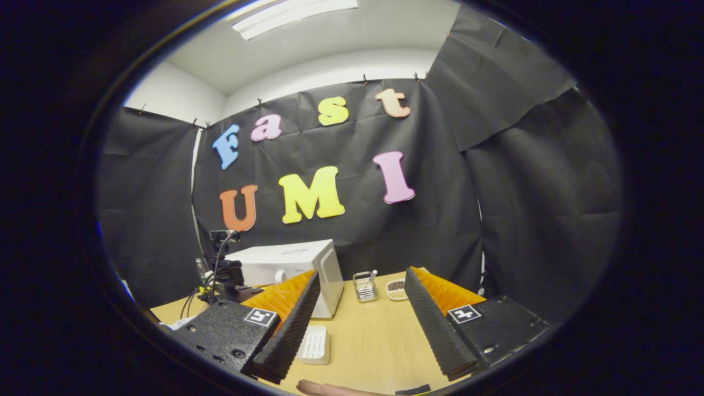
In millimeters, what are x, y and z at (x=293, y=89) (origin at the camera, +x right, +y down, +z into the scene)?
(-486, -1027, 1078)

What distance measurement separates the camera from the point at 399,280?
636mm

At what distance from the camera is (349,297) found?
0.581 metres

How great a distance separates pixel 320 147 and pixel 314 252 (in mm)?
685

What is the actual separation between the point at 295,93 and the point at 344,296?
1439mm

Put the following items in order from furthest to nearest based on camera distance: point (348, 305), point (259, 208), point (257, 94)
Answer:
point (257, 94) > point (259, 208) > point (348, 305)

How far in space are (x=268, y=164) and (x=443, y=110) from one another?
1.142m

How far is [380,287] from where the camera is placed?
63.3 centimetres

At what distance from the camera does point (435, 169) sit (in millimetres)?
850

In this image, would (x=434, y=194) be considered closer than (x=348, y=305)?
No

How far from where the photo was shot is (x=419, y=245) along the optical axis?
32.66 inches

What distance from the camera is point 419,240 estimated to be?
832mm

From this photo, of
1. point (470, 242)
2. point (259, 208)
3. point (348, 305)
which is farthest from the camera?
point (259, 208)

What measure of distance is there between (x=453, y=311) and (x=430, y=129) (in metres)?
1.042

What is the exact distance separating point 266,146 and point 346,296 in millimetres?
1047

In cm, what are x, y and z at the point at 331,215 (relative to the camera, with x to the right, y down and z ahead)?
(-11.5, 7.6, 90.3)

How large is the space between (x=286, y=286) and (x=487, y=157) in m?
0.904

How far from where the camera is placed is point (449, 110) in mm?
785

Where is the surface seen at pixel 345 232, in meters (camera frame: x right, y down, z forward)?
(-0.043, 0.175, 0.876)

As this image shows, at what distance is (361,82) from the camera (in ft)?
3.200

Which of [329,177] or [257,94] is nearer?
[329,177]

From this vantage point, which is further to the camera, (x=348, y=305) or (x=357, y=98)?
(x=357, y=98)

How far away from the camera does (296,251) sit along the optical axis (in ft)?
1.865
